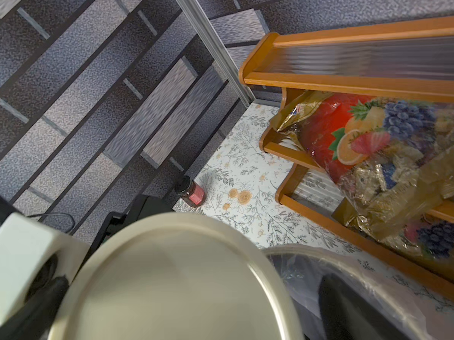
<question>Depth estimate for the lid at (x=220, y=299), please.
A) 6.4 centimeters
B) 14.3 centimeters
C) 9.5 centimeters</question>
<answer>C</answer>
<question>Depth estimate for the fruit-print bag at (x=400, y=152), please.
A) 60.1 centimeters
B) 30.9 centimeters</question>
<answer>B</answer>
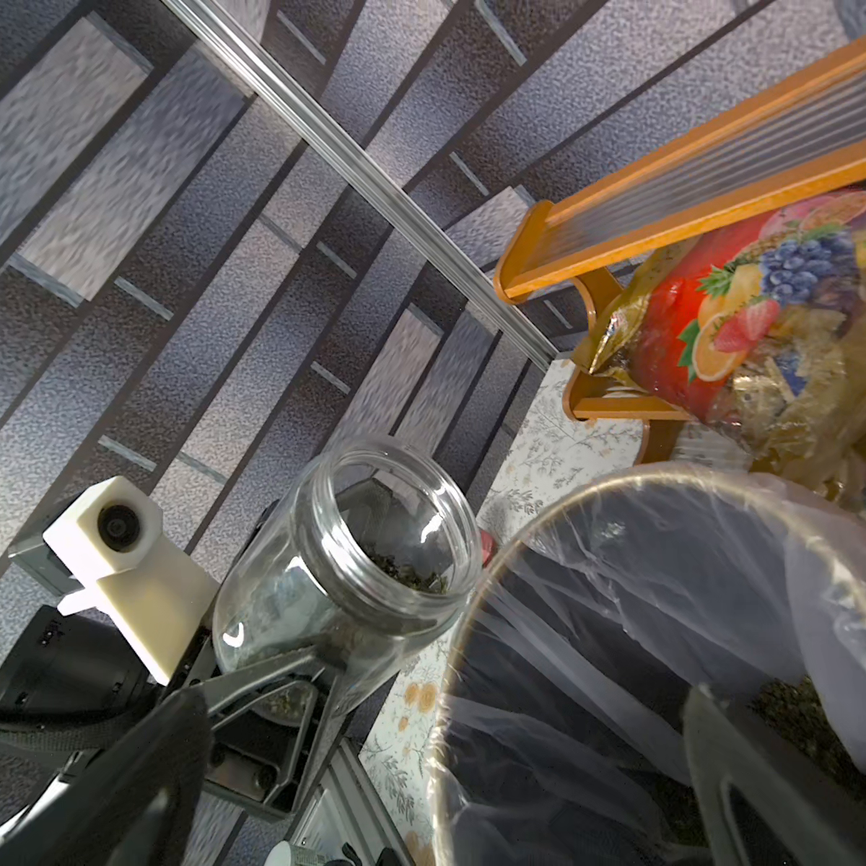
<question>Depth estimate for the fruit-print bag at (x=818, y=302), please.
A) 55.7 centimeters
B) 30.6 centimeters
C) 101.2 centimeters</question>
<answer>B</answer>
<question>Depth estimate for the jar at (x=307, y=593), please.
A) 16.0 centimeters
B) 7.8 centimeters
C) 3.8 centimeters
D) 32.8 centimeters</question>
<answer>A</answer>
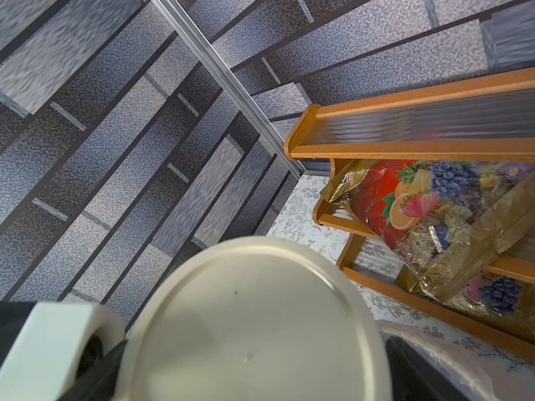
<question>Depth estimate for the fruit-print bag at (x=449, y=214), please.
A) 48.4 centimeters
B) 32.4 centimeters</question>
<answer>B</answer>
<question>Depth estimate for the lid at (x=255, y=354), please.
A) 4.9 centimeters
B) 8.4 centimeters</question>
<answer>B</answer>
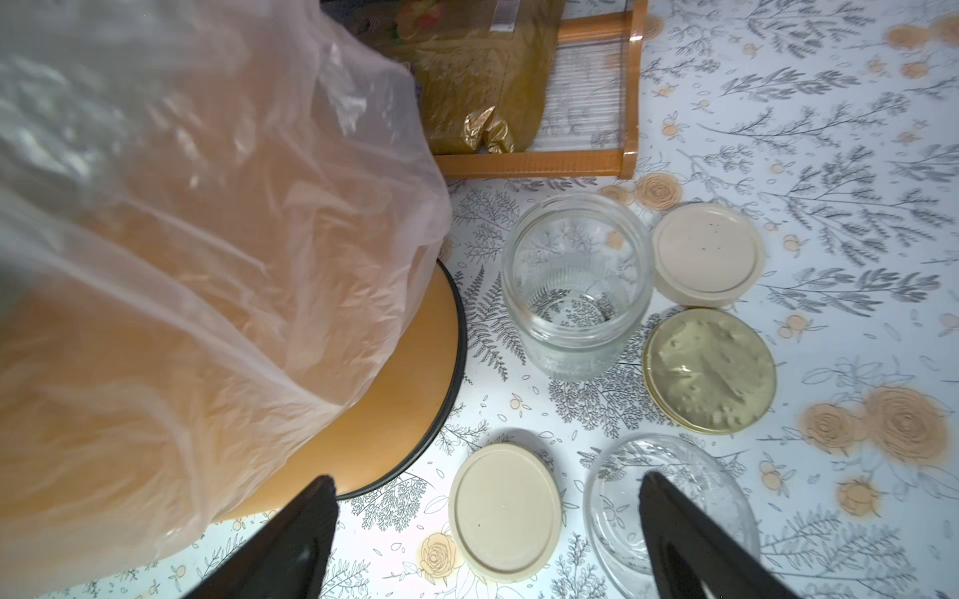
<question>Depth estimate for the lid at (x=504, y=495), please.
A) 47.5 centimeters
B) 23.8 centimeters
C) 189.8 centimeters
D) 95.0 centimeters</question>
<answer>B</answer>
